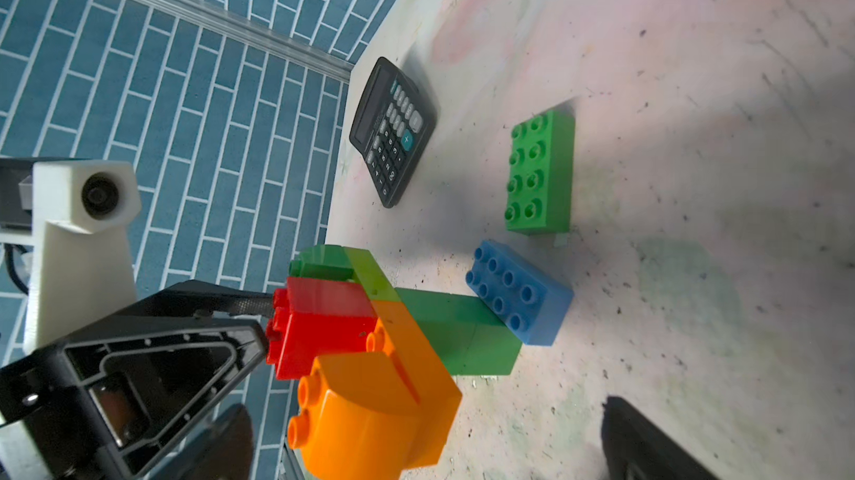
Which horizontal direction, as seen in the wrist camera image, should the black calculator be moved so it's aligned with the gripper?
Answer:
right
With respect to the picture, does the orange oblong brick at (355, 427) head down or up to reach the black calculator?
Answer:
up
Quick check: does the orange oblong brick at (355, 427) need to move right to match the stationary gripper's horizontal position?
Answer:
yes
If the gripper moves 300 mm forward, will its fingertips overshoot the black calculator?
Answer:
no
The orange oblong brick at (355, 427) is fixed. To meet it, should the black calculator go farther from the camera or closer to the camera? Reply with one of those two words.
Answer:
closer
